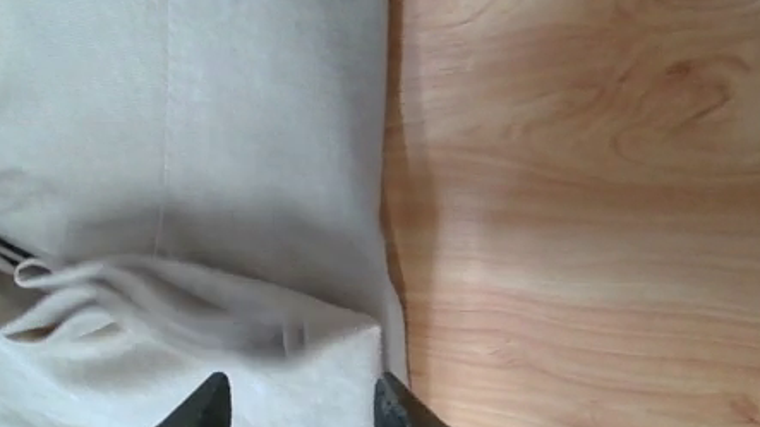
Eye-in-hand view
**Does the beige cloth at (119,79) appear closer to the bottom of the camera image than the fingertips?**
No.

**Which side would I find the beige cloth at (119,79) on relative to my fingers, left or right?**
Relative to the end effector, the beige cloth falls on the left.

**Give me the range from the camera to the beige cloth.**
In camera coordinates, the beige cloth has a depth of 6.8 in.

